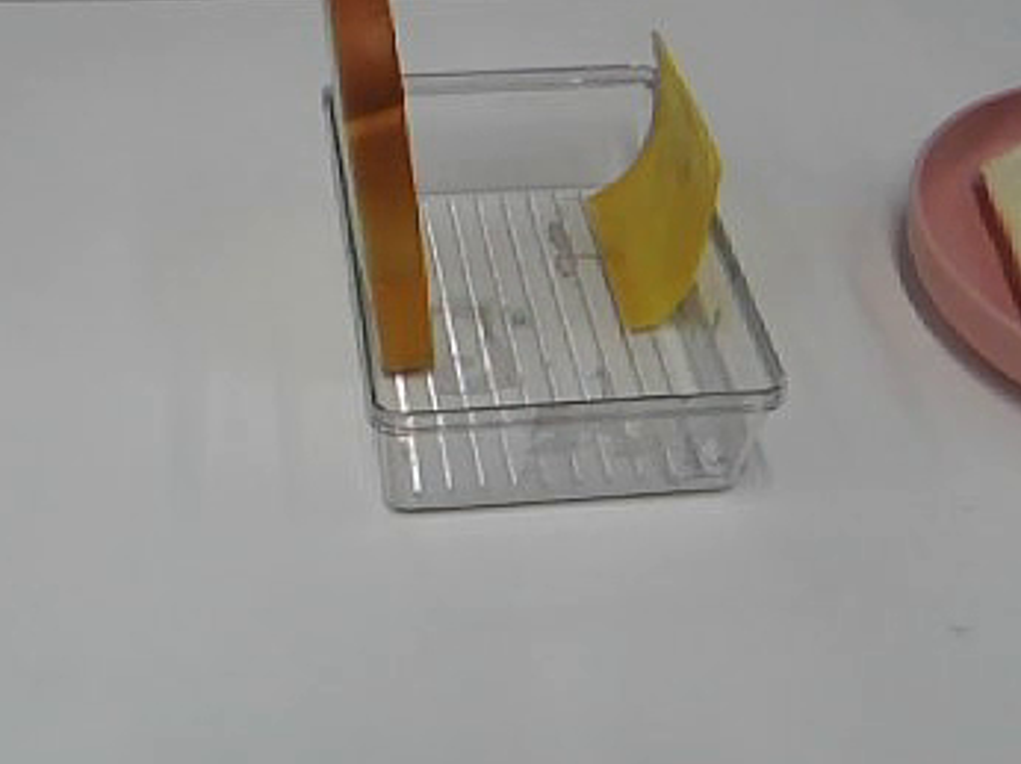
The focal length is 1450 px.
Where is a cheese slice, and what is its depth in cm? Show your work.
Location: (650, 216)
Endpoints: (620, 310), (687, 90)
Size in pixels = sqrt((687 - 620)**2 + (310 - 90)**2) = 230 px
Physical size ~ 8.1 cm
Distance from the camera = focal length * physical size / size in pixels = 1450 * 8.1 / 230 = 51.1 cm
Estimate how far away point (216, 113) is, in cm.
62.5
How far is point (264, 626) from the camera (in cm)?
44.3
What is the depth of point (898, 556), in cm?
47.0
